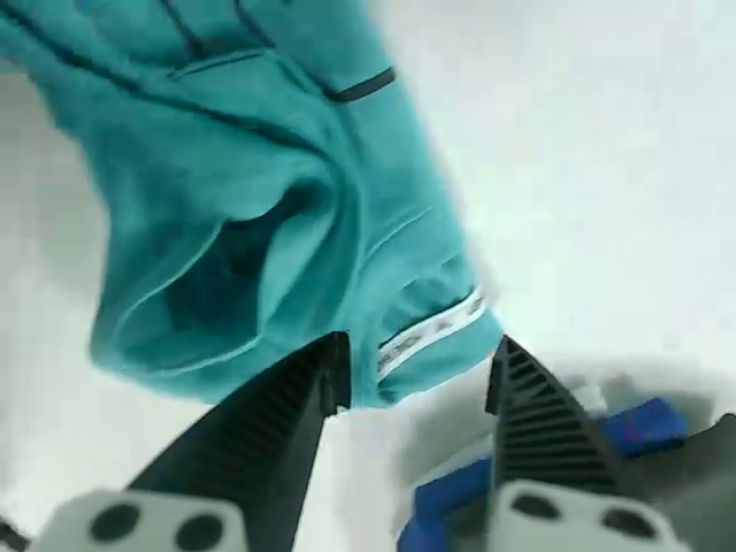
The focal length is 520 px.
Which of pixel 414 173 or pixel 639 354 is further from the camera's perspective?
pixel 639 354

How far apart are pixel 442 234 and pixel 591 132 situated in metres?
0.069

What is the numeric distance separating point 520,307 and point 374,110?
4.06 inches

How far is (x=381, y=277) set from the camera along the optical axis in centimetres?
19.7

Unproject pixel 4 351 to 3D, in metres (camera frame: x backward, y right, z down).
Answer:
(-0.209, -0.151, 0.030)

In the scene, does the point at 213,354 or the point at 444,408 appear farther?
the point at 444,408

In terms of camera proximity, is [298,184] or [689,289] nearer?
[298,184]

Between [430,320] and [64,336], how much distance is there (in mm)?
147

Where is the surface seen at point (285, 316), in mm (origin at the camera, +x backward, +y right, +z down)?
(-191, -35, 15)

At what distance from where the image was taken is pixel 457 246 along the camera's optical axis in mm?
200

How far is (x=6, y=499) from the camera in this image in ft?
0.768

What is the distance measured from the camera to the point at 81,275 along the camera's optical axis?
20.1 centimetres

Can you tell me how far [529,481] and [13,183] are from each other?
19.9 centimetres

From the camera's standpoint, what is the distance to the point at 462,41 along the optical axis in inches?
7.24

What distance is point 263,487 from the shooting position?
8.1 centimetres

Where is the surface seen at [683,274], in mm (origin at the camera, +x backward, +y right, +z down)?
(-224, 130, -1)

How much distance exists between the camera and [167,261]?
0.577 feet

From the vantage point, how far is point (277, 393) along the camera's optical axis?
4.16 inches

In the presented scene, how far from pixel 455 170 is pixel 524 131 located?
2.9 centimetres

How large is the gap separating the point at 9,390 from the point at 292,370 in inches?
6.71

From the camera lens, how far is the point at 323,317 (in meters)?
0.191
